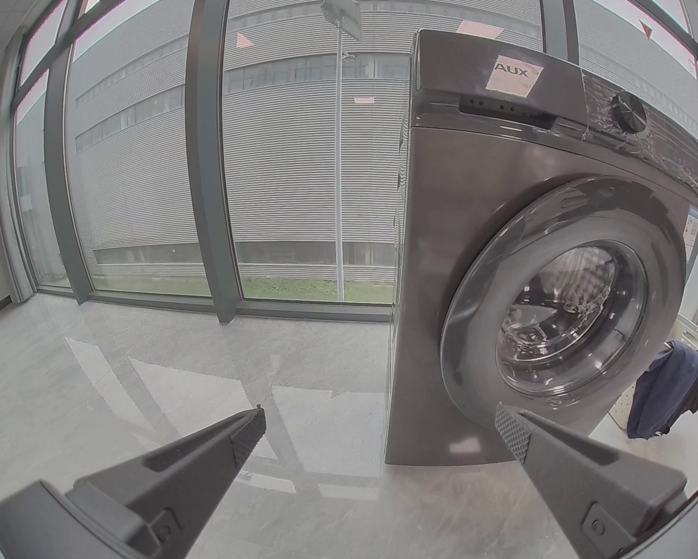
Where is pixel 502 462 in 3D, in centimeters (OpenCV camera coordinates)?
(40.2, 49.5, 48.8)

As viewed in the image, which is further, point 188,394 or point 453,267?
point 188,394

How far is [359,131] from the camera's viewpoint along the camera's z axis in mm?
902

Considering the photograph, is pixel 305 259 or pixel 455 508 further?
pixel 305 259

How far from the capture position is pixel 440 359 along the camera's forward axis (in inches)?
12.92

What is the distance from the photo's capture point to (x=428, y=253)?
0.30m

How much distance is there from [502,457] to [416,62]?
2.651 ft

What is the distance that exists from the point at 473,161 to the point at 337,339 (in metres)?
0.93

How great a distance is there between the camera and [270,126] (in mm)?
939

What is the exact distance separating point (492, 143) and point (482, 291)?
0.18 metres

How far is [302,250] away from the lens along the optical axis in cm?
114.7

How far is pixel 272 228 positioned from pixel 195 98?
2.146ft

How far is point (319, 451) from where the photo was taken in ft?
1.93

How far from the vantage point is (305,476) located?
20.56 inches

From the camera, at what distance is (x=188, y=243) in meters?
1.18

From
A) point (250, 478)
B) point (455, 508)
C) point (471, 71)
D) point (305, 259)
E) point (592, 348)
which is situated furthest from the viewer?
point (305, 259)

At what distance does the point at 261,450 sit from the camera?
58.8 centimetres

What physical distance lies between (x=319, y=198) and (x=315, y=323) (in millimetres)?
575

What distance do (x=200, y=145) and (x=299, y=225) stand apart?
54.6cm

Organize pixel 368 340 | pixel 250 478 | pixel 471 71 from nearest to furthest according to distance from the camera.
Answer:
1. pixel 471 71
2. pixel 250 478
3. pixel 368 340

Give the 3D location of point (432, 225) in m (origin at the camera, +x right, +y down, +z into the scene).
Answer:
(0.099, -0.065, 0.284)

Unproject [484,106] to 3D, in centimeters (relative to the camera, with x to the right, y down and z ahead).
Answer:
(14.4, -19.3, 21.5)

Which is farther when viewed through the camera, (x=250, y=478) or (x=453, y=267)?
(x=250, y=478)
